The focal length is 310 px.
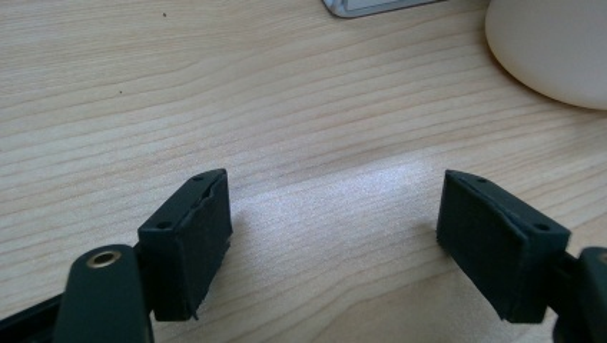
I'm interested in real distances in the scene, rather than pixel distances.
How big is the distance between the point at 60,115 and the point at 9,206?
42 mm

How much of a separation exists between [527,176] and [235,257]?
0.111 meters

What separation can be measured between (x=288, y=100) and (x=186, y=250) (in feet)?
0.284

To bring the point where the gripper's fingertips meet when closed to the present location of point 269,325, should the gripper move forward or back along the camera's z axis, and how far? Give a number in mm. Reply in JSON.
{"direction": "back", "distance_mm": 22}

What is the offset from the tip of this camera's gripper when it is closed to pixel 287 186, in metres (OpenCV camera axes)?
(-0.016, -0.002, 0.001)

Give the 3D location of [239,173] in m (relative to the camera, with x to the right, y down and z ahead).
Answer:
(-0.024, 0.001, 0.117)

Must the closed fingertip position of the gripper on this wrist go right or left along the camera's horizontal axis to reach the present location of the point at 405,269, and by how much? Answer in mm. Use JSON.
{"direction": "right", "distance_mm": 23}

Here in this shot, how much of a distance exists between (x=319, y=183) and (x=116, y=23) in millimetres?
139

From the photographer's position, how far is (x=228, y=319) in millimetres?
93

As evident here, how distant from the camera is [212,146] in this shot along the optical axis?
0.123m

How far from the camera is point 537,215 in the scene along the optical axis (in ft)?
0.221

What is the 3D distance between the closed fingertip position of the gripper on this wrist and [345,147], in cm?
2.0

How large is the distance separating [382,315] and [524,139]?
92 mm

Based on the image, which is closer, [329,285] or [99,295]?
[99,295]

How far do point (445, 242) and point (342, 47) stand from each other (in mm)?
102

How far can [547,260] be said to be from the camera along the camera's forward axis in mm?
63

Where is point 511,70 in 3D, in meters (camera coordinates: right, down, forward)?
(0.092, -0.045, 0.136)

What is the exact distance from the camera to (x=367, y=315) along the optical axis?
0.093 meters

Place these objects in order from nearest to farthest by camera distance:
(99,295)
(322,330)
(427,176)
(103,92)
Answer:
(99,295) → (322,330) → (427,176) → (103,92)

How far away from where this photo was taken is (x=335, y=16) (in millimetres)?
163

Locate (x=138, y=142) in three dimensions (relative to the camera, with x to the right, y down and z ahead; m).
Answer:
(-0.066, -0.012, 0.124)

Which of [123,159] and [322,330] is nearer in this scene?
[322,330]

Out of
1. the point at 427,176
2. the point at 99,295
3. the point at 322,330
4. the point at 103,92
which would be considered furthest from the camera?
the point at 103,92

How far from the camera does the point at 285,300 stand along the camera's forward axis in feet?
0.313

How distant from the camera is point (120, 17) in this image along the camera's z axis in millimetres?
162

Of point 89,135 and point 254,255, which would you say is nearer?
point 254,255

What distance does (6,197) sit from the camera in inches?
4.39
